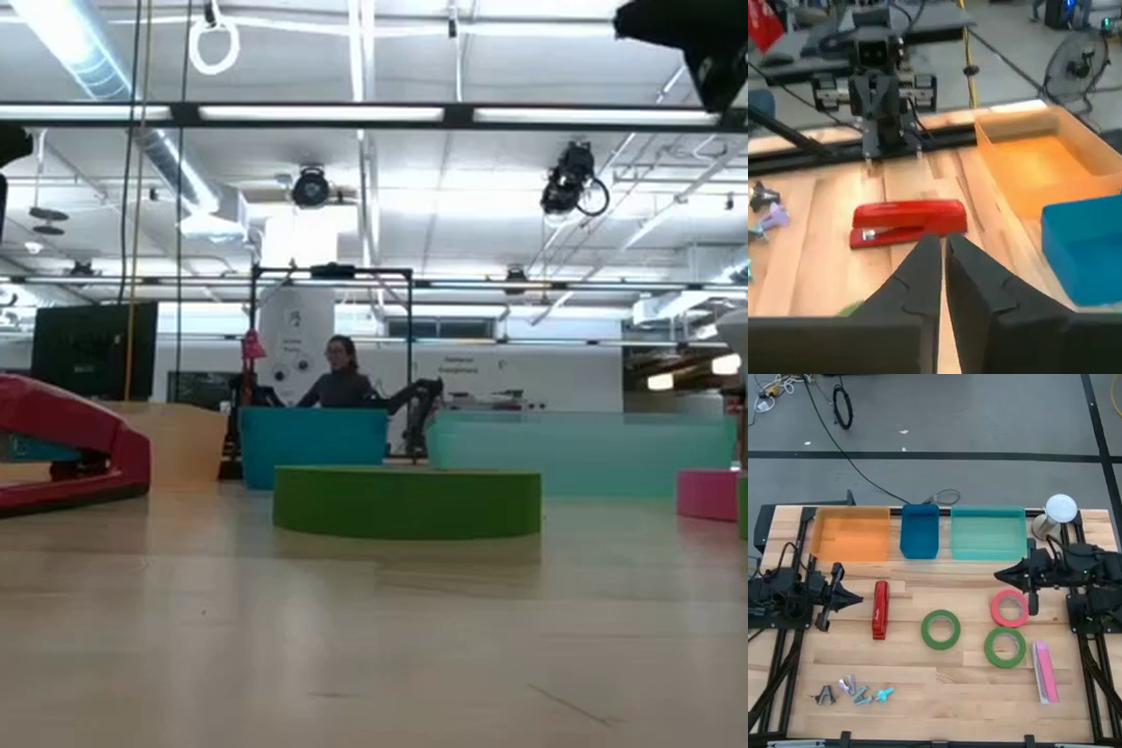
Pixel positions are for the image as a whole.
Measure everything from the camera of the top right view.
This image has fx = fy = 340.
- how long is the red stapler seen at 909,222 actually, not in the image
- 16.9 centimetres.
- What width must the gripper clear to close on the red stapler seen at 909,222?
- 6.2 centimetres.
- how far away is the removers seen at 756,231 from the camera in this shot
- 54.8 centimetres.
- Tell me the distance from the camera to the red stapler seen at 909,222.
- 50.0 centimetres.
